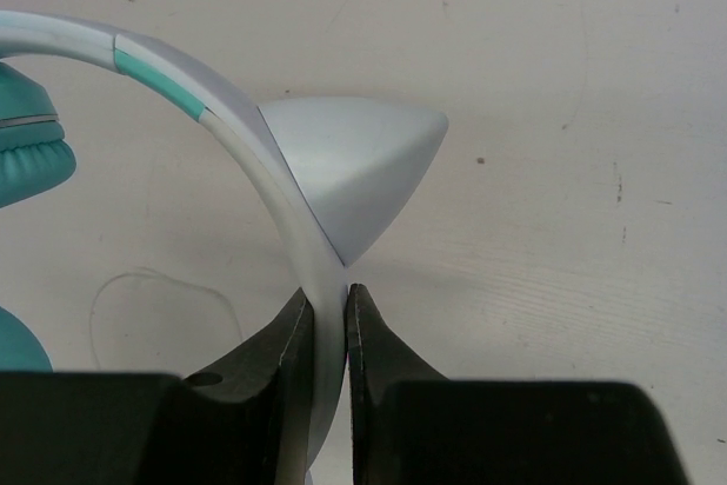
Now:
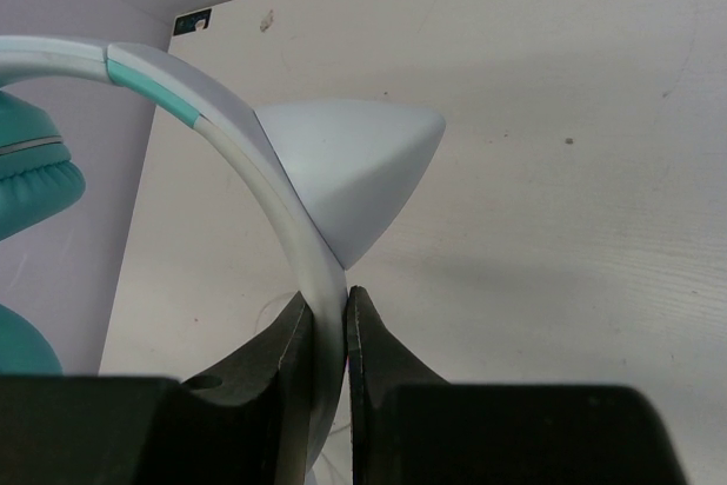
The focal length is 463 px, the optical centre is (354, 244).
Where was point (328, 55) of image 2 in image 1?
[218, 41]
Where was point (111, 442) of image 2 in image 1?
on the gripper
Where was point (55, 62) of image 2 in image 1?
moved
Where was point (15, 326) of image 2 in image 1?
moved
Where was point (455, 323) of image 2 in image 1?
hidden
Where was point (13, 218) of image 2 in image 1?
moved
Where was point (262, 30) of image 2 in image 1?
out of view
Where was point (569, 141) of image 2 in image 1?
[481, 161]
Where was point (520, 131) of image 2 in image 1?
hidden
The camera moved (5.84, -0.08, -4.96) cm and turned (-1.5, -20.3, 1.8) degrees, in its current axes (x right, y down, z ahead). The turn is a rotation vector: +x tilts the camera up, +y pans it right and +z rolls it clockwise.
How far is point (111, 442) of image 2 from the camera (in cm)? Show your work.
Same point in image 1: it moves with the camera, so can't triangulate
Estimated depth ~ 3.2 cm
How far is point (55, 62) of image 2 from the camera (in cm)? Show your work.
Same point in image 1: it moved, so can't triangulate
Estimated depth ~ 10.5 cm
